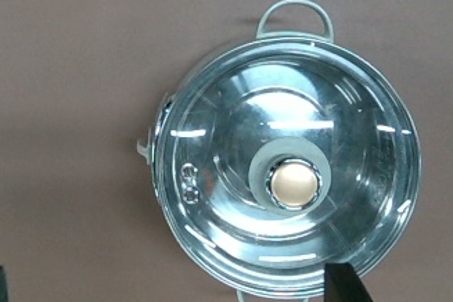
the pot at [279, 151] L/R of the fingertips: Right
fingertips to the pot along approach axis: 0.287m
